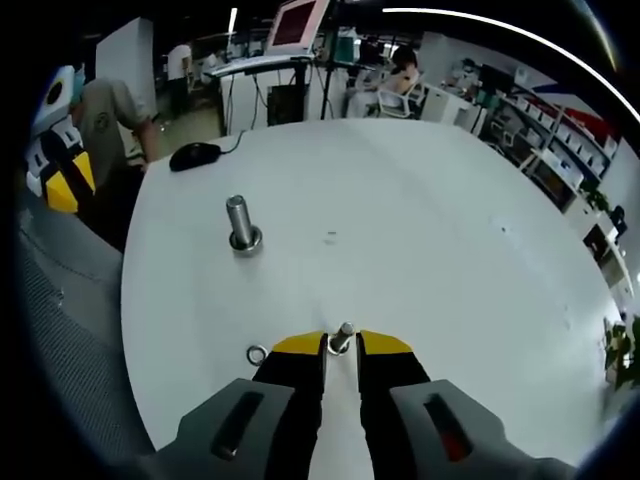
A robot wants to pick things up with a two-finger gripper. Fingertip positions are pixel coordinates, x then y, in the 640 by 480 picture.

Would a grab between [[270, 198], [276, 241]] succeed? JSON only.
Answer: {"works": false, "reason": "misses"}

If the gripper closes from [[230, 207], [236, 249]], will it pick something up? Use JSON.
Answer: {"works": true}

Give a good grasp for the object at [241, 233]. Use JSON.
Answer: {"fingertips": [[222, 232], [261, 220]]}

